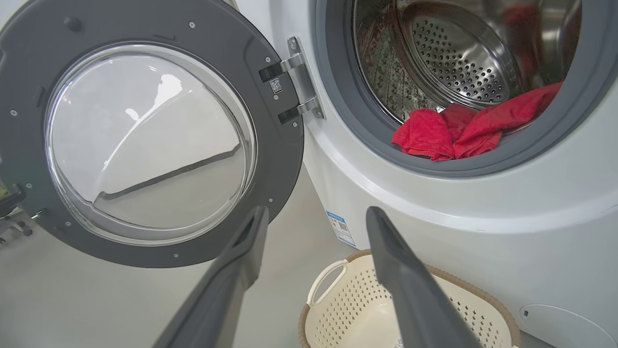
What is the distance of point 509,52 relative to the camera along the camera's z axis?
466 mm

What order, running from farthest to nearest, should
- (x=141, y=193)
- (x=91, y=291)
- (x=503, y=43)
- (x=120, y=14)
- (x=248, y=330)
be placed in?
(x=91, y=291) → (x=248, y=330) → (x=503, y=43) → (x=141, y=193) → (x=120, y=14)

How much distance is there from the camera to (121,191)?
356 millimetres

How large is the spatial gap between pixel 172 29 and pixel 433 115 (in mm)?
392

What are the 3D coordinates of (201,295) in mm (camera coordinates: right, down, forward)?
(-28, 31, 62)

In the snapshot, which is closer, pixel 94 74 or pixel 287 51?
pixel 94 74

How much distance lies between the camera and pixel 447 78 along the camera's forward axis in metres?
0.57

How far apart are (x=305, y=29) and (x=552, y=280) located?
459 millimetres

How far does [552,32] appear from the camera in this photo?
1.321 ft

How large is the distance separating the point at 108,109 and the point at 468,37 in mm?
660

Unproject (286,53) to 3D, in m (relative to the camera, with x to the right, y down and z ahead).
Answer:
(-0.037, -0.201, 0.407)

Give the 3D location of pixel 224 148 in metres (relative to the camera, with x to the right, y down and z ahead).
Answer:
(-0.135, -0.040, 0.391)

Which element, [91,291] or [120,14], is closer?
[120,14]

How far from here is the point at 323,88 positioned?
15.98 inches

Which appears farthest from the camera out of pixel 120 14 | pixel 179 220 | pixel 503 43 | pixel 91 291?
pixel 91 291

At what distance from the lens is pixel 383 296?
0.49 meters

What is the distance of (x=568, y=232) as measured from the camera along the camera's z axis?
23.7 cm

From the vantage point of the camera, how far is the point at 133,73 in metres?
0.31

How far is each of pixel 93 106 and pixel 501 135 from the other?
0.53 metres

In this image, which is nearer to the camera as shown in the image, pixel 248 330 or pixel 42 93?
pixel 42 93

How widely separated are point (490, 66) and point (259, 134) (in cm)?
50.2

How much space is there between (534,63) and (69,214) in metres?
0.85

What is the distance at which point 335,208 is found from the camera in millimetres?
588
